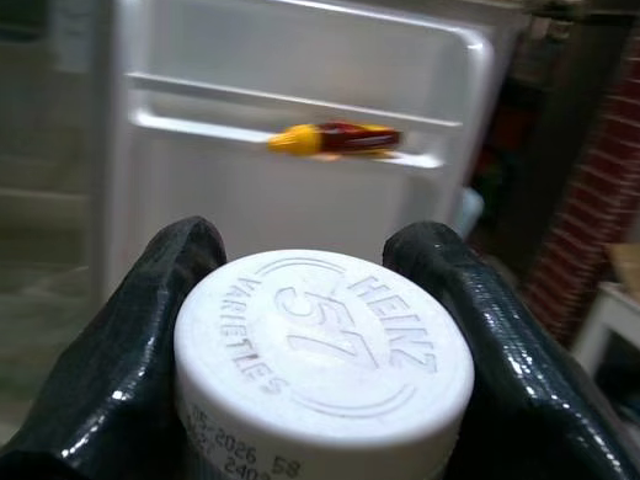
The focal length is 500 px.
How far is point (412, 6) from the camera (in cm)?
53.4
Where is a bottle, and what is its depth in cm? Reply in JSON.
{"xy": [320, 364], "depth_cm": 6.0}
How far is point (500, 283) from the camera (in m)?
0.071
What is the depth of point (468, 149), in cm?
53.6
